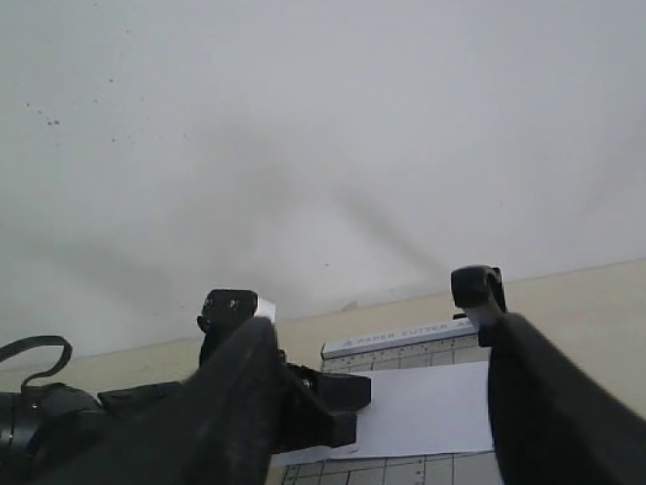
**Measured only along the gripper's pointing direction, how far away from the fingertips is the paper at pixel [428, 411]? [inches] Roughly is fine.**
Close to 12 in.

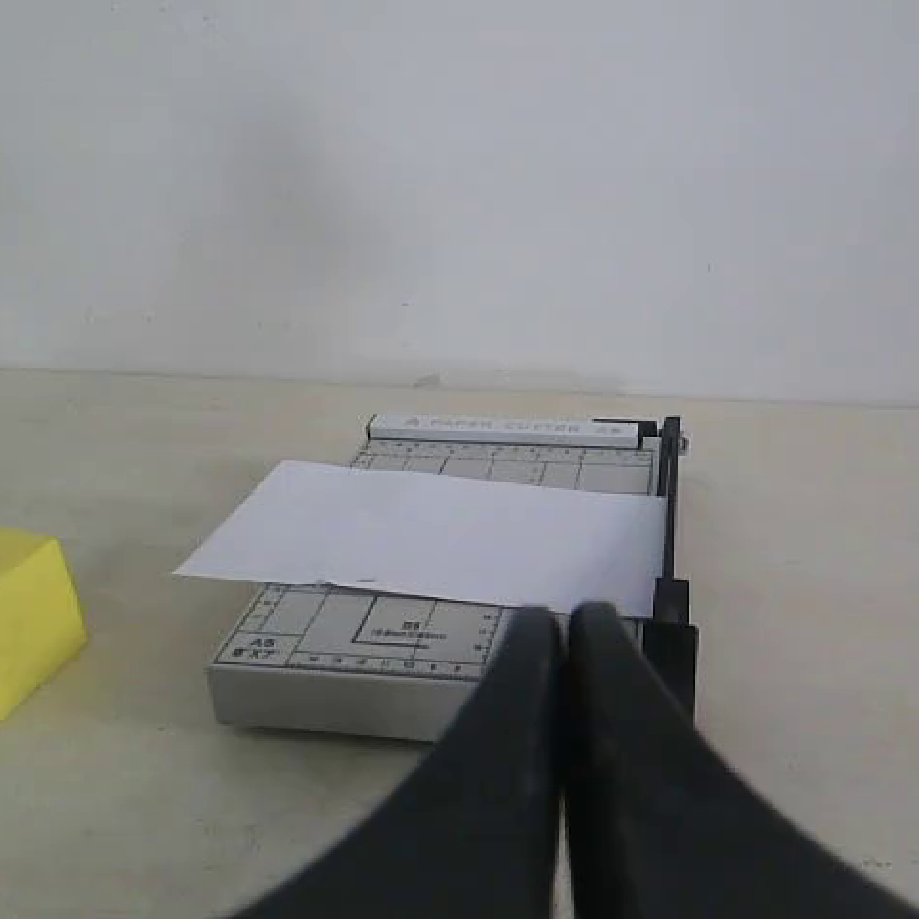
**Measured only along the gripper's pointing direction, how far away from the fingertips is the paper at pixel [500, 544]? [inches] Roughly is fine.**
Close to 12 in.

